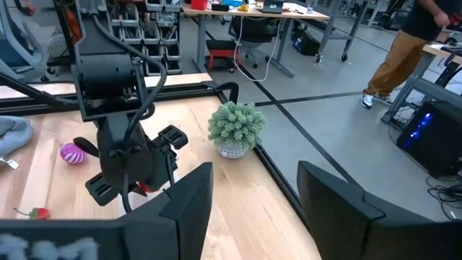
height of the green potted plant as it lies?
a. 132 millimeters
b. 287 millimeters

a. 132 millimeters

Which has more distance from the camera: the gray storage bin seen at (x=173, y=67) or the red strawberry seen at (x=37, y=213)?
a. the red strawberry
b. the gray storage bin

b. the gray storage bin

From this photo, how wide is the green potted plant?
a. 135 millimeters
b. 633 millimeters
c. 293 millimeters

a. 135 millimeters

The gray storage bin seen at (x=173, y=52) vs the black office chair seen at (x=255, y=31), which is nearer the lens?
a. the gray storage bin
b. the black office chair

a. the gray storage bin

